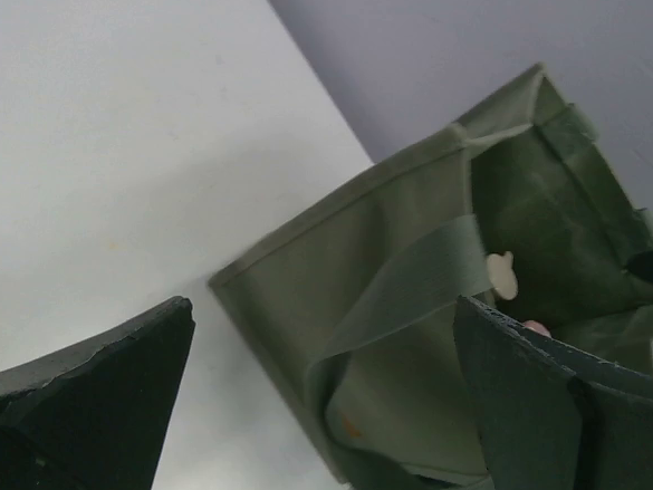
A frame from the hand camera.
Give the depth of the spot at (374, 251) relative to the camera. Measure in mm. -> about 314mm
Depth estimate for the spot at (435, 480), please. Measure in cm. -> about 33.8cm
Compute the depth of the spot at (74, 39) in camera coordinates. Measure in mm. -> about 447mm
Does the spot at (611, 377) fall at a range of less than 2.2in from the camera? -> nope
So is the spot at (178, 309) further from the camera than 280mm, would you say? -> nope
